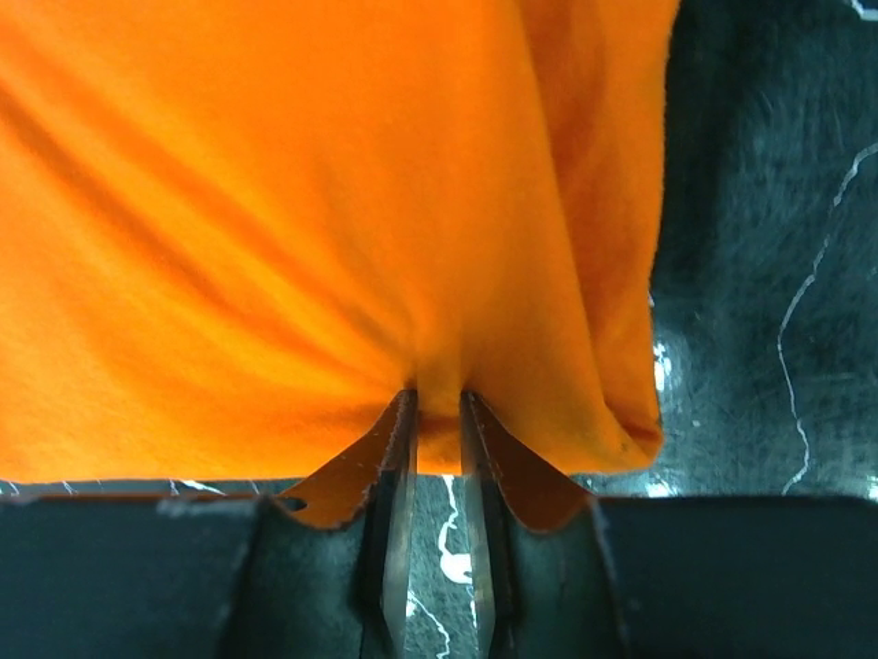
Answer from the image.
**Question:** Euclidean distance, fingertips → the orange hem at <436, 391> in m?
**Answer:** about 0.008 m

